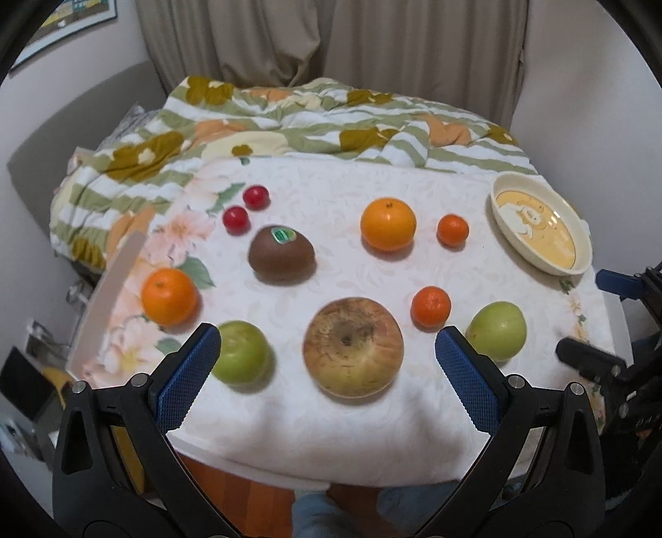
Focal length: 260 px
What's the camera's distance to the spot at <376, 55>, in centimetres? 104.6
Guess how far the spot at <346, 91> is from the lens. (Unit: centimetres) 103.1
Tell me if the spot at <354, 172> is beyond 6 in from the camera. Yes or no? yes
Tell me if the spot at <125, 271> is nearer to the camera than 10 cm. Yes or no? no
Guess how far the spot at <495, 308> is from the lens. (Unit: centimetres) 18.0
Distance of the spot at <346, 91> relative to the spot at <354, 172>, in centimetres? 93.2
